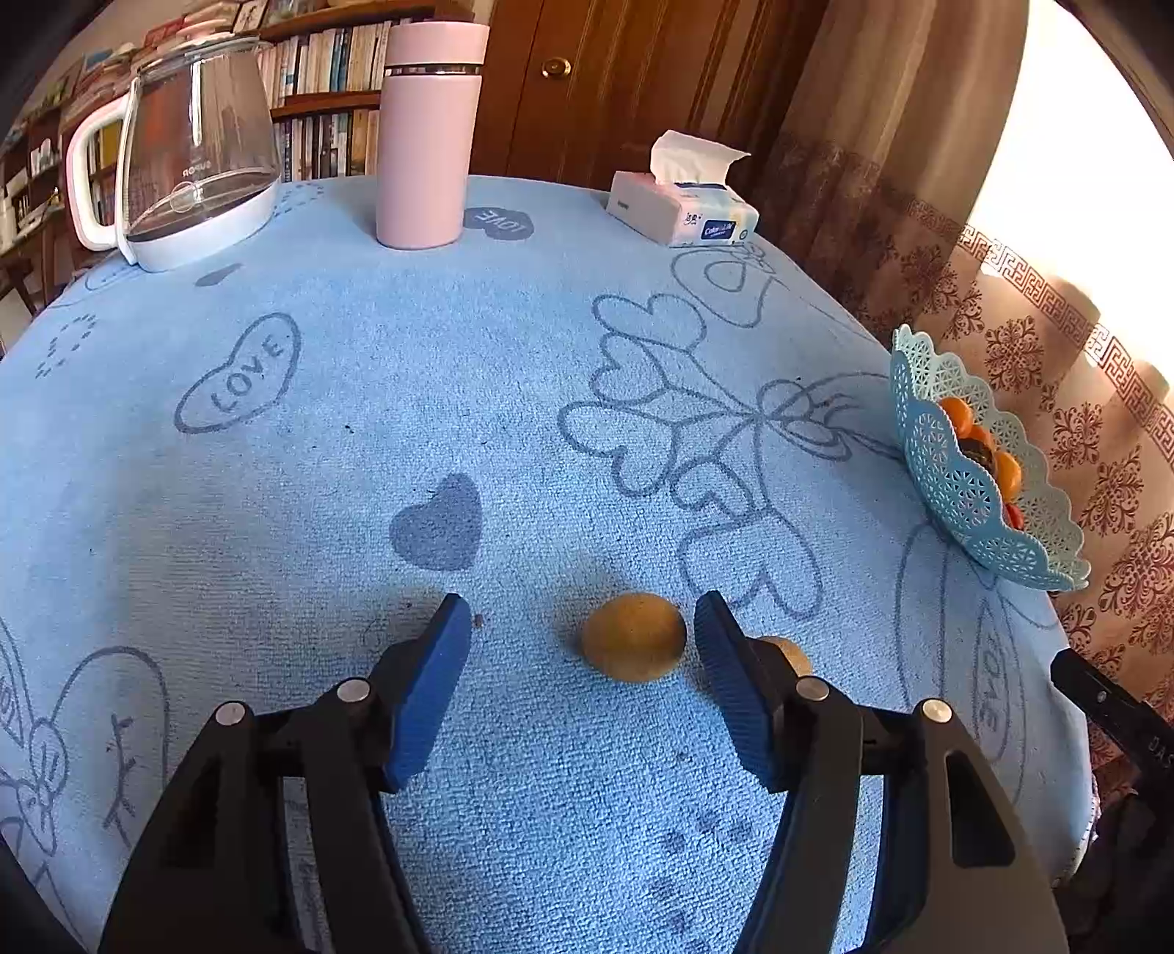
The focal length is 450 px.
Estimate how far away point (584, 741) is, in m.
0.10
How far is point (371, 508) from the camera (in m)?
0.14
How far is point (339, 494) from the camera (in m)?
0.14
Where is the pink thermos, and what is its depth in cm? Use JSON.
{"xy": [428, 133], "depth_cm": 19.8}
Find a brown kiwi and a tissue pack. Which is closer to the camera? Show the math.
Brown kiwi: at (633, 637), depth: about 10.9 cm
Tissue pack: at (683, 202), depth: about 31.5 cm
Depths: 10.9 < 31.5
Closer to the camera: brown kiwi
